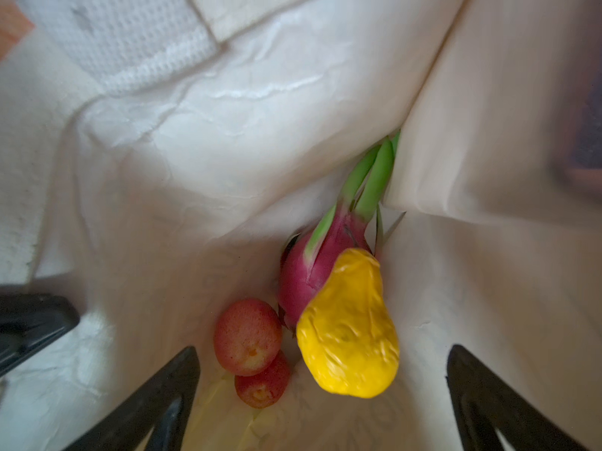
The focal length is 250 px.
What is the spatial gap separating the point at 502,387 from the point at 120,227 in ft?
0.464

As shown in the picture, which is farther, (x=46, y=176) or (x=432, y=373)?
(x=432, y=373)

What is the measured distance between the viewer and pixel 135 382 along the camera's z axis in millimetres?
134

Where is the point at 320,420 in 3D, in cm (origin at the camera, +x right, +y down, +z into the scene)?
(1.9, 16.8, 23.8)

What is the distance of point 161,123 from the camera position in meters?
0.090

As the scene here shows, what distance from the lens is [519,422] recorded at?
58mm

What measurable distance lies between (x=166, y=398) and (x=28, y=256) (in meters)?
0.059

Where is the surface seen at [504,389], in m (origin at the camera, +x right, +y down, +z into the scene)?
(0.056, 0.042, 0.067)

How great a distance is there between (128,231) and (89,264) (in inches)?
0.66

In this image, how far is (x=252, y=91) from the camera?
0.263 ft

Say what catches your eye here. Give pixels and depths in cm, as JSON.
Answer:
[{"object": "yellow fruit", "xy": [348, 335], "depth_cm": 14.8}]

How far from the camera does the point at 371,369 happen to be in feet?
0.470

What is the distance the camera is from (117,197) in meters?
0.102

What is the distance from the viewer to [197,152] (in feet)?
0.334

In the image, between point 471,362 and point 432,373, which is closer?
point 471,362

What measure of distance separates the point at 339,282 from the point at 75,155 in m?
0.136

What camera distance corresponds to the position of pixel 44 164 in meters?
0.080

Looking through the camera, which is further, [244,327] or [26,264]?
[244,327]
